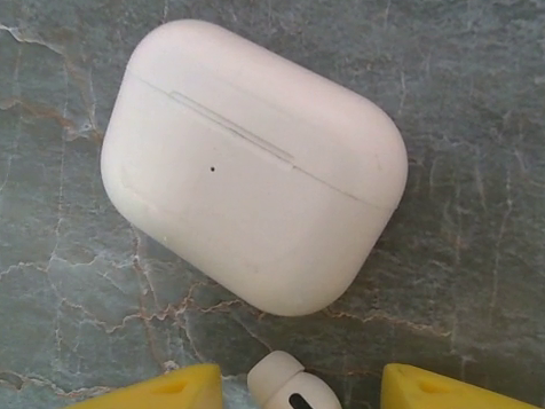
From the wrist cam's viewpoint, getting the tool on the closed white case at [252, 167] means going up.
The z-distance from the camera to the closed white case at [252, 167] is 78mm.
To be in line with the closed white case at [252, 167], the fingertips should slide 9mm left.
